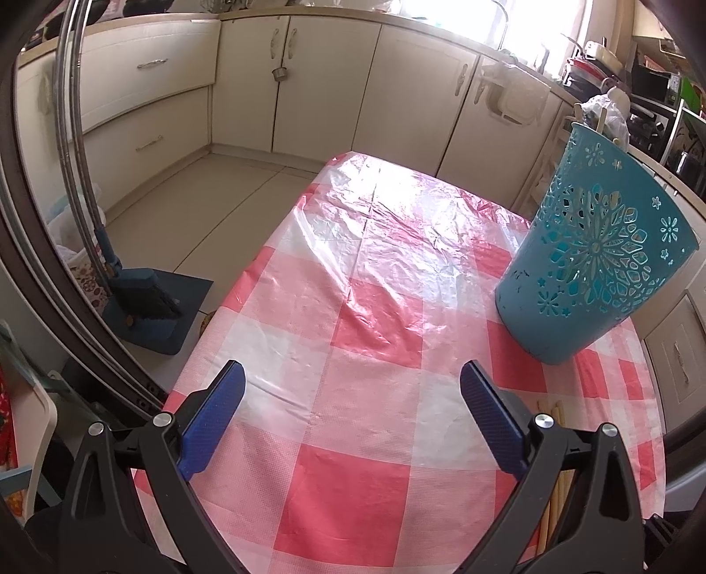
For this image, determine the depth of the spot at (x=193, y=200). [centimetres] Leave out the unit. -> 91.3
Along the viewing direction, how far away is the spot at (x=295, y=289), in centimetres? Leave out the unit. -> 16.9
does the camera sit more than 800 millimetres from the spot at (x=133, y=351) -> No.
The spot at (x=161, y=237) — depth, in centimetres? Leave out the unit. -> 75.5
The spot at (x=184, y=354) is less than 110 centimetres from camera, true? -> Yes.
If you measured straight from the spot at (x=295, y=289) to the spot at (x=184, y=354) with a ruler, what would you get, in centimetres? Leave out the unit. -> 52.3
